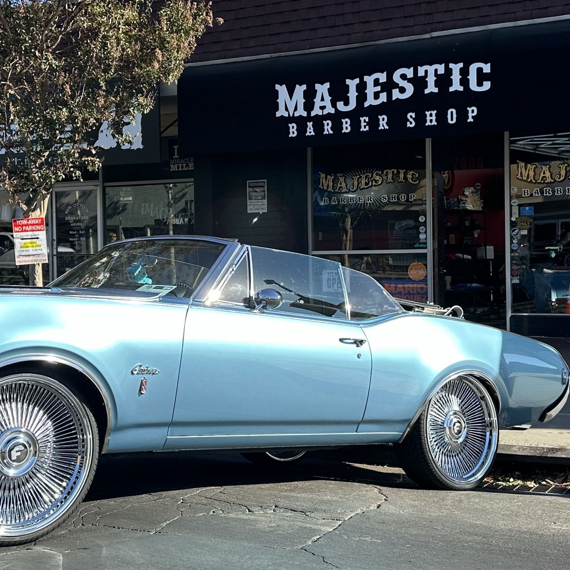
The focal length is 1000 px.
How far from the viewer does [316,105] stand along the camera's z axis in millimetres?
12191

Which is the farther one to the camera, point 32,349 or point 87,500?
point 87,500

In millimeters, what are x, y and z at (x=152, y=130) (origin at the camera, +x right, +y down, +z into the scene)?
(-1773, -2065, 13322)

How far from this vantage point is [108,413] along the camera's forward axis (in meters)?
4.86

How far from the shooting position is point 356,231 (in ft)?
45.8

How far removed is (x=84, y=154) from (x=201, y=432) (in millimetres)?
9395

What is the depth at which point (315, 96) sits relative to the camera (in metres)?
12.2

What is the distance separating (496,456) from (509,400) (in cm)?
56

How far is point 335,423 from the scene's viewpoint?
5743mm

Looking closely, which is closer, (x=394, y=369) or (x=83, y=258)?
(x=394, y=369)

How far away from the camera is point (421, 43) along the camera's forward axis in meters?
11.7

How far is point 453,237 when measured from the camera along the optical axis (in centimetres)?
1342

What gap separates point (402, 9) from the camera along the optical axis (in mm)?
12140

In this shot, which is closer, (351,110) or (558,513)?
(558,513)

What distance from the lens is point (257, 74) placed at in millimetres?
12566

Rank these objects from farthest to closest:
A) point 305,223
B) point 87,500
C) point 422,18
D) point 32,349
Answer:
point 305,223 > point 422,18 > point 87,500 > point 32,349

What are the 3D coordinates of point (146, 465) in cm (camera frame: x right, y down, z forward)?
(-93, 121, 676)

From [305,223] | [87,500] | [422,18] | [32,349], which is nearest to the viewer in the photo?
[32,349]

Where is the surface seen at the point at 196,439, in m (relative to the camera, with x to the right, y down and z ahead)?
(-0.46, 0.79, 5.19)

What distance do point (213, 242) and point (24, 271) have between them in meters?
11.4

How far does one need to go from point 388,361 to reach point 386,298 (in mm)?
542

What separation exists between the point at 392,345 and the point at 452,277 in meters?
7.68

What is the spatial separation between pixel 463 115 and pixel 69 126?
4.41 m
